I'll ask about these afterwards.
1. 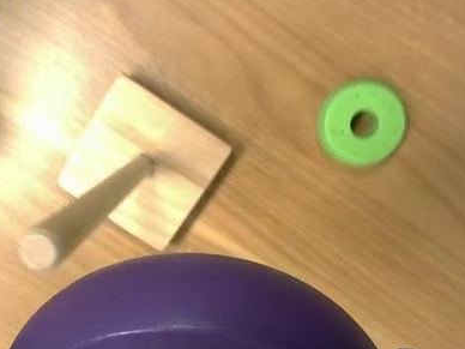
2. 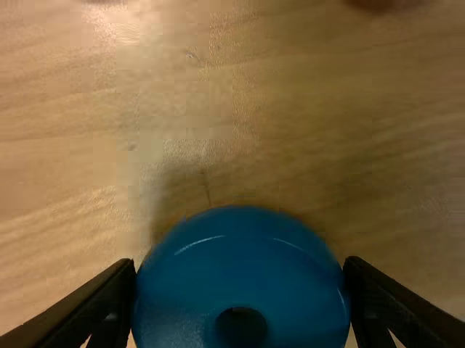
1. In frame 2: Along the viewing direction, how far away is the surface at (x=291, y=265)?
The depth is 76 mm.
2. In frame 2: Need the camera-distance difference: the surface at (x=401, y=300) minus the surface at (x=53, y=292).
Roughly -50 mm.
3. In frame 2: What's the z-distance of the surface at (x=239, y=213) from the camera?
Approximately 84 mm.
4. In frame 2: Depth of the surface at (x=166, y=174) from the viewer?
Close to 98 mm.
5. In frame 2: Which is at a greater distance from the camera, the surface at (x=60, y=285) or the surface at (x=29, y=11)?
I'd go with the surface at (x=60, y=285).
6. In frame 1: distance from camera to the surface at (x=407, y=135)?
It's about 312 mm away.
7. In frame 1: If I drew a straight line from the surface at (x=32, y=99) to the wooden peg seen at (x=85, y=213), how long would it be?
roughly 185 mm
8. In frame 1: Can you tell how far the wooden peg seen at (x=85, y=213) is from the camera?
I'd estimate 156 mm.
